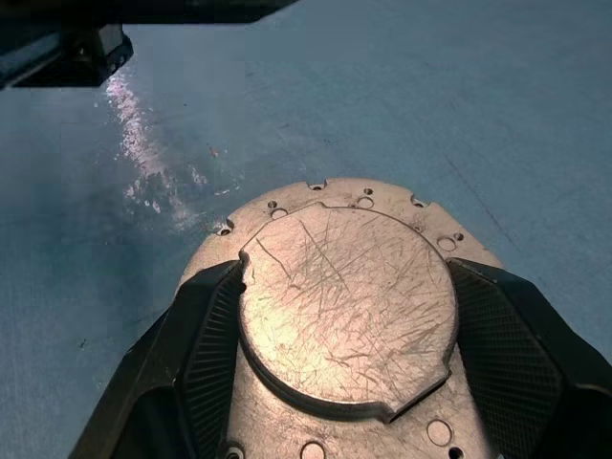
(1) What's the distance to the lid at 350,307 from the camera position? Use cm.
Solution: I'd say 9.2 cm.
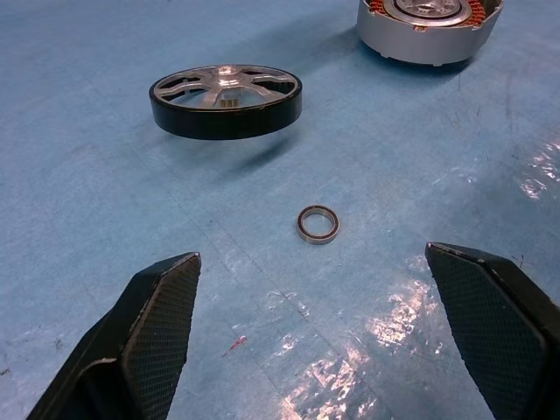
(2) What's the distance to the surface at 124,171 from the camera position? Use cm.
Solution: I'd say 19.3 cm.
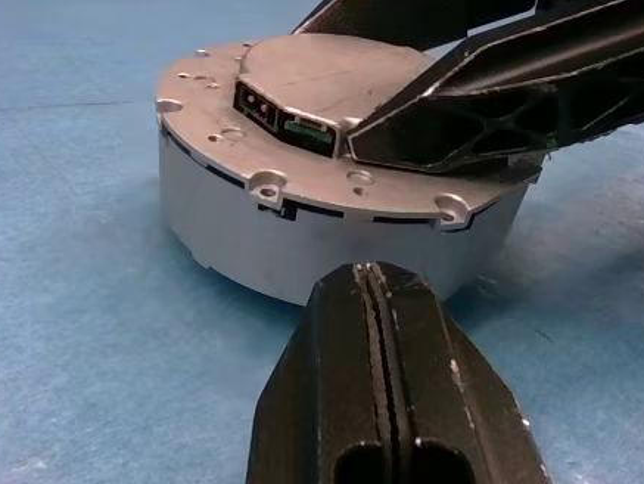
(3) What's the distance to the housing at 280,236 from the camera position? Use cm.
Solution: I'd say 11.1 cm.
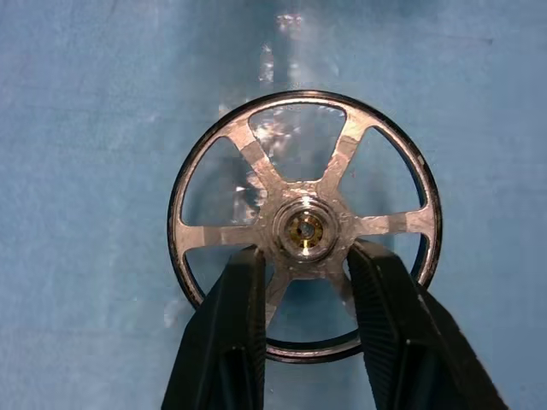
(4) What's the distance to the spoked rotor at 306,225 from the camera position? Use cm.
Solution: I'd say 9.3 cm.
